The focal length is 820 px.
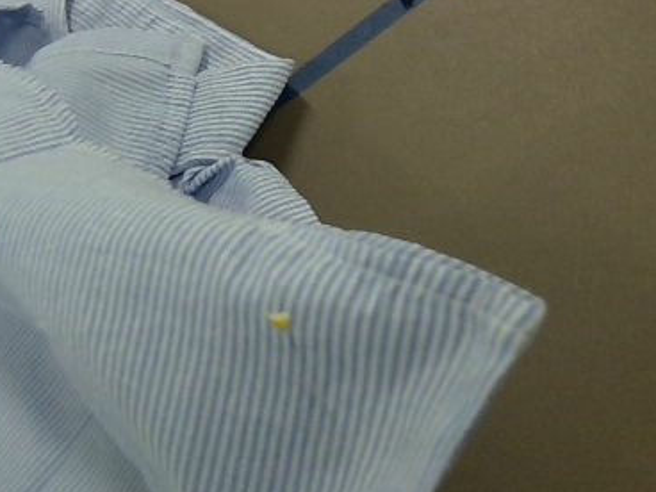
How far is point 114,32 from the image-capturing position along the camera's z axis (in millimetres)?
337

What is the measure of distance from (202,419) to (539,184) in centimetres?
13.0

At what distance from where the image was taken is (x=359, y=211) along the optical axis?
27.9cm

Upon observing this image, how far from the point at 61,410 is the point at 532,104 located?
0.19 metres

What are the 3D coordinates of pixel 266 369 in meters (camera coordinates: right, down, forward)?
(-0.014, 0.029, 0.191)

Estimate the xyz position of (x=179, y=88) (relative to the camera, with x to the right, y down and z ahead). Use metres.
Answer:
(-0.058, -0.061, 0.315)

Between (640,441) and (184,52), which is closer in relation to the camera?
(640,441)

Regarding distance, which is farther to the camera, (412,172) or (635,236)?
(412,172)

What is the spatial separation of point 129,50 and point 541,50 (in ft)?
0.52

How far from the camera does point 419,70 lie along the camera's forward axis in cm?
29.1

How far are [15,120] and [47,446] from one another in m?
0.11

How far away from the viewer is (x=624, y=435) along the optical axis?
0.23 m

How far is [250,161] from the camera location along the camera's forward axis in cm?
30.1

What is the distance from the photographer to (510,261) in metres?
0.25

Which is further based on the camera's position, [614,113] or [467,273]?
[614,113]

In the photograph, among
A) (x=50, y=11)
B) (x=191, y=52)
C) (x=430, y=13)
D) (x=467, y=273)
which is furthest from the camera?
(x=50, y=11)

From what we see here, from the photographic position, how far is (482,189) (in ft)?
0.87

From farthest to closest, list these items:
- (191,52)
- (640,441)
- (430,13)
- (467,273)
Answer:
1. (191,52)
2. (430,13)
3. (640,441)
4. (467,273)

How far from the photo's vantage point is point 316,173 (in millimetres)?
292

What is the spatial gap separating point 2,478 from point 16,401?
26 mm

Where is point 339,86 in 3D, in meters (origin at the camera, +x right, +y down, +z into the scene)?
(0.004, -0.058, 0.301)

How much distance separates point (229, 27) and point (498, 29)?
0.11 metres

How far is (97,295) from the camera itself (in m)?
0.21
